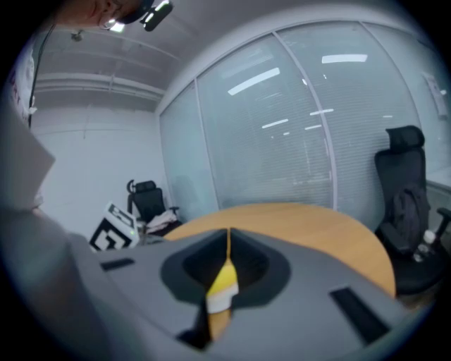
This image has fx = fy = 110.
(1) Estimate depth: the surface at (199, 204).
Solution: Approx. 1.35 m.
(2) Does the surface at (288, 190) or the surface at (156, 176) sit farther from the camera?
Solution: The surface at (156, 176).
(3) For this image, determine the depth of the surface at (182, 169).
Solution: Approx. 1.45 m.
(4) Depth to the surface at (208, 156), please.
Solution: Approx. 1.13 m.
(5) The surface at (148, 192) vs the surface at (303, 197), which is nearer the lens?
Solution: The surface at (303, 197).
(6) What's the straight distance from the surface at (148, 192) over to the surface at (182, 169)?
Solution: Approx. 0.74 m.
(7) What is the Euclidean distance between the surface at (156, 176) and the surface at (288, 190)?
Solution: Approx. 1.99 m.
